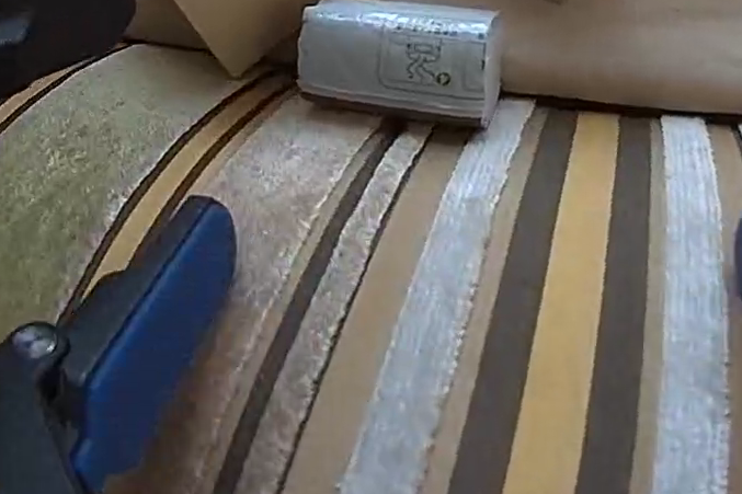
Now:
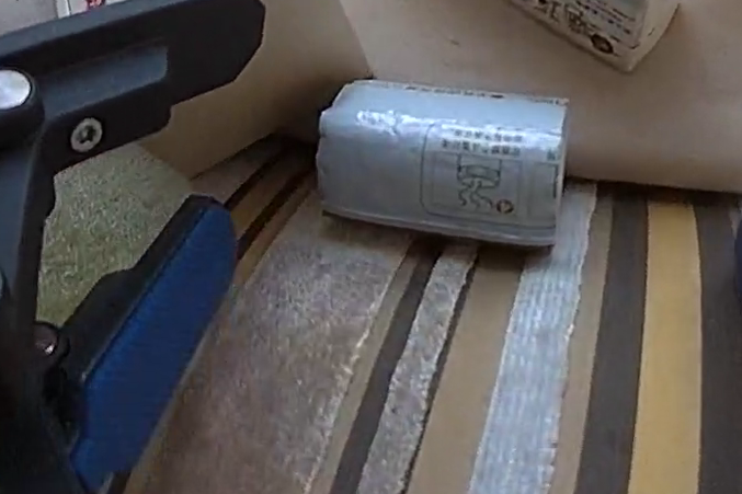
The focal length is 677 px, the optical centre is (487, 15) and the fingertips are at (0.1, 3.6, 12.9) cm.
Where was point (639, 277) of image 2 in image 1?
[561, 168]
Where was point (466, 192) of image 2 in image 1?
[413, 66]
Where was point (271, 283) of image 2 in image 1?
[248, 161]
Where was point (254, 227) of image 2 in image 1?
[238, 124]
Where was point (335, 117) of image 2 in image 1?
[316, 9]
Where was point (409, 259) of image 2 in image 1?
[371, 139]
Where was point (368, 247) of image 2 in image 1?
[337, 132]
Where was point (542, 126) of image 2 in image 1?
[475, 19]
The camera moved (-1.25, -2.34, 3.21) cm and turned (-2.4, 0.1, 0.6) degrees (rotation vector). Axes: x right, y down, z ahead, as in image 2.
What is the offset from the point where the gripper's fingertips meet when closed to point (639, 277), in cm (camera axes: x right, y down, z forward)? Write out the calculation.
In image 1: (561, 168)
Lens distortion: too large to triangulate
Estimated depth ≈ 11.4 cm
Right of the camera ≈ 2.8 cm
Down from the camera ≈ 4.8 cm
Offset = (right, down, depth) - fingertips = (2.8, 4.8, 11.4) - (0.1, 3.6, 12.9) = (2.7, 1.2, -1.5) cm
Between the fingers? maybe
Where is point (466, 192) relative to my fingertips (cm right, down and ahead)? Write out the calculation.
In image 1: (413, 66)
Lens distortion: small
Without the rotation = (413, 66) rotated by (2.4, -0.1, -0.6) degrees = (412, 38)
Parallax in y = 38 - 192 = -154 px
Pixels from centre = 38 - 15 = 23 px
Depth = (focal length × move down - pixels from centre × move ahead) / parallax = (677 × (-2.34) - 23 × 3.21) / (-154) = (-1584.18 - 73.83) / (-154) = -1658.01 / (-154) = 10.8 cm
Right of the camera = (x - centre x) × depth / focal length = (466 - 487) × 10.8 / 677 = -0.3 cm
Down from the camera = (y - centre y) × depth / focal length = (192 - 15) × 10.8 / 677 = 2.8 cm
Offset = (right, down, depth) - fingertips = (-0.3, 2.8, 10.8) - (0.1, 3.6, 12.9) = (-0.4, -0.8, -2.1) cm
Between the fingers? maybe
